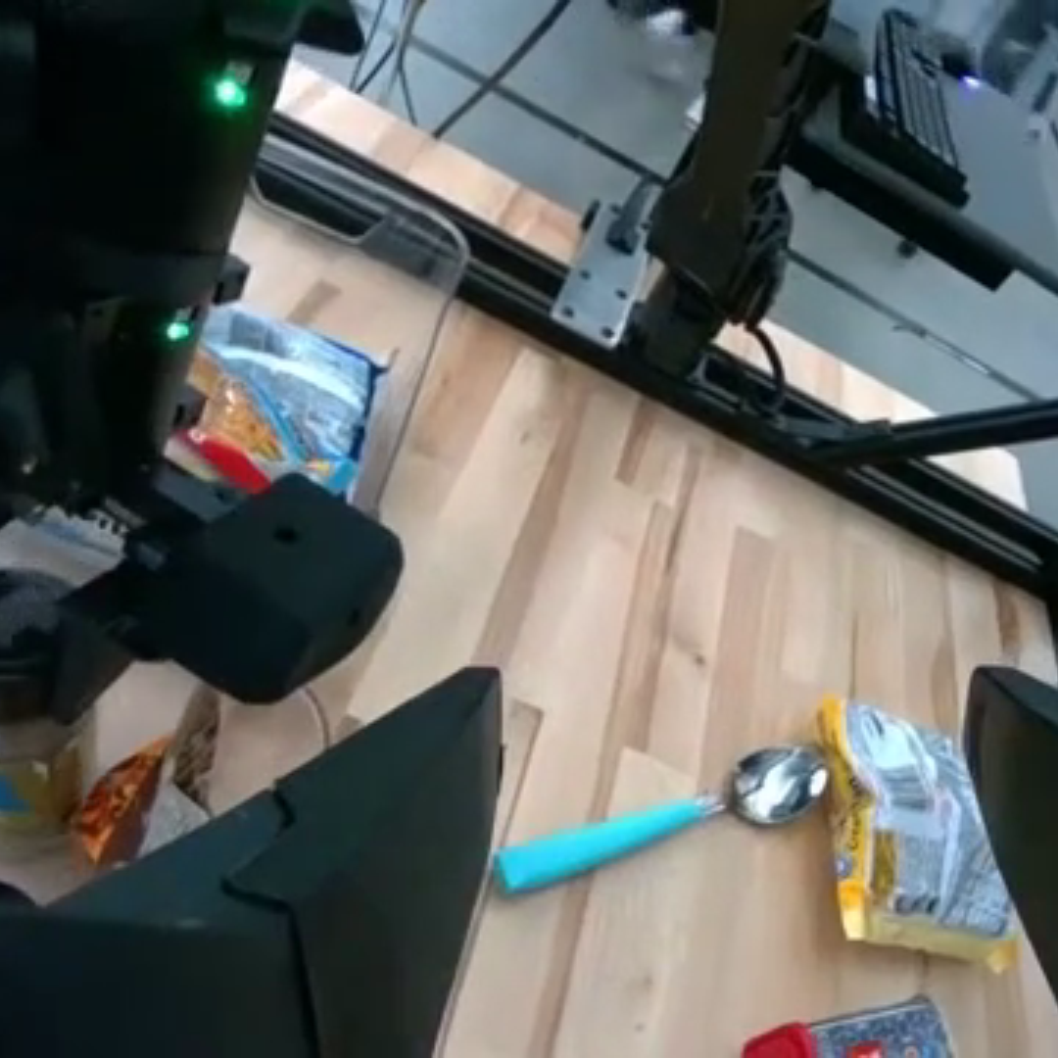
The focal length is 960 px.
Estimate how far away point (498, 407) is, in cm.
59.8
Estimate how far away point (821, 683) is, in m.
0.576
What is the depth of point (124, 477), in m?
0.234
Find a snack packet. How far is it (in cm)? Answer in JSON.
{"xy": [924, 900], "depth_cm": 46.5}
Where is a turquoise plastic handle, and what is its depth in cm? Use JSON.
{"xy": [565, 853], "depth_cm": 41.6}
